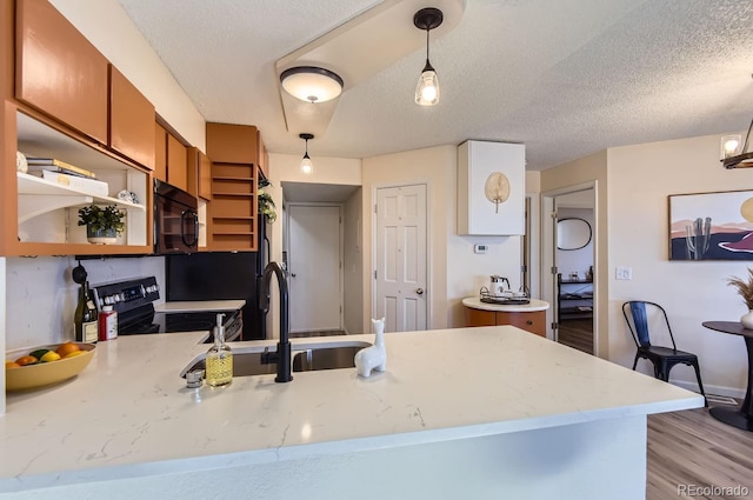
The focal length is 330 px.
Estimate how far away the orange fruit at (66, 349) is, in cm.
116.6
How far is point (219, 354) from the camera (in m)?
1.04
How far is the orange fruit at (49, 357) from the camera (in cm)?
106.9
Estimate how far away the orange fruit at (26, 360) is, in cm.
103.1
